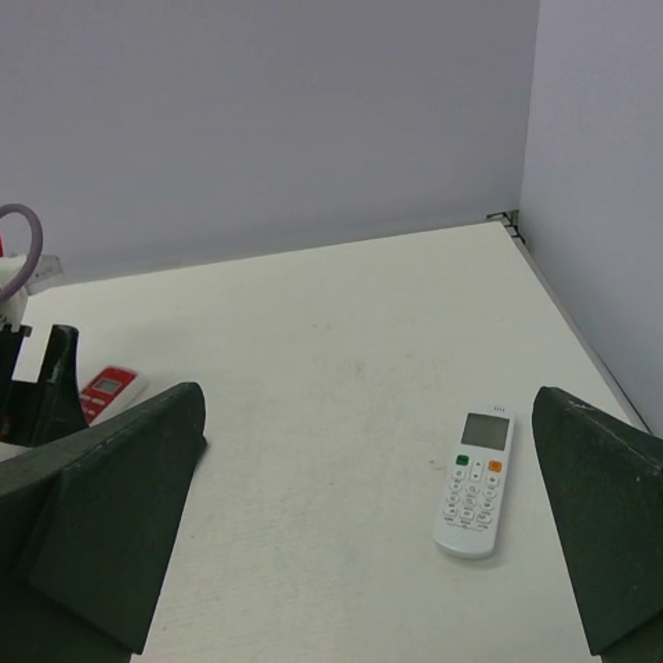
The distance from the gripper fingertips to the white remote seen at [470, 510] is what? No need to be exact.

29 cm.

